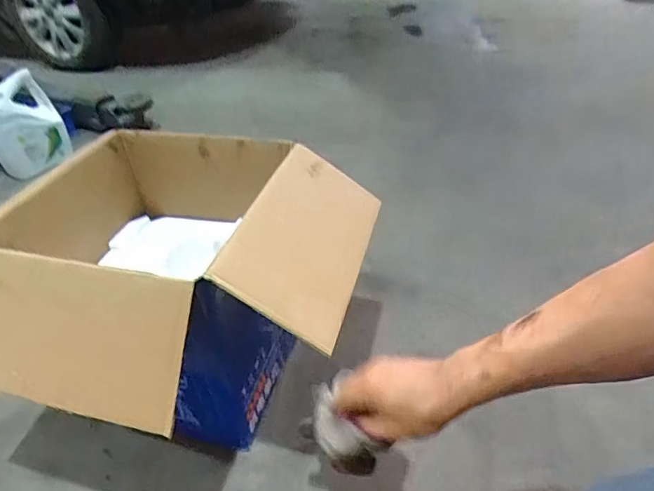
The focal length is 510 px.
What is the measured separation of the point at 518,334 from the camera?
445 millimetres

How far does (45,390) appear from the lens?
23.62 inches

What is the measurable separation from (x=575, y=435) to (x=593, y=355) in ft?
1.58

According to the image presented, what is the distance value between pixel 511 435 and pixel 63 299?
0.69 metres

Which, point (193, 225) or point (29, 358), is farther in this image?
point (193, 225)

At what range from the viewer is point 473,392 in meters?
0.44

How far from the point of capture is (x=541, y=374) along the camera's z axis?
0.43 metres

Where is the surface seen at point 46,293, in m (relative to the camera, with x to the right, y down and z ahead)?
(-0.340, 0.058, 0.602)

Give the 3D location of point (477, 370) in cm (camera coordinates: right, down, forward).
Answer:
(13.0, 10.8, 44.5)

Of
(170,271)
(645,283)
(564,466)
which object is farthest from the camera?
(170,271)

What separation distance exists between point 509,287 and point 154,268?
68.1cm

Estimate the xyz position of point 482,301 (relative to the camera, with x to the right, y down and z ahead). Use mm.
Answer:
(305, 111, 1007)

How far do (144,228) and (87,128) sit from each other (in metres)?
1.03

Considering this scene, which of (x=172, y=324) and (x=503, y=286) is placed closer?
(x=172, y=324)

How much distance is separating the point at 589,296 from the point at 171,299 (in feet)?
1.38

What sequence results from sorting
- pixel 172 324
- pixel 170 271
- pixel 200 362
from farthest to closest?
pixel 170 271
pixel 200 362
pixel 172 324

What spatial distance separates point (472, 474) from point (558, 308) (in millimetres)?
423

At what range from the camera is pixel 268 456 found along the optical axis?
2.568ft

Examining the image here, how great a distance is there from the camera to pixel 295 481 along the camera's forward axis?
0.75 metres

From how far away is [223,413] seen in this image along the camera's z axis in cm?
75.0

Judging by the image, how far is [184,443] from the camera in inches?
30.81

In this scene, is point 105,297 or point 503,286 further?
point 503,286

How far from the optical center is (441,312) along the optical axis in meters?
1.01
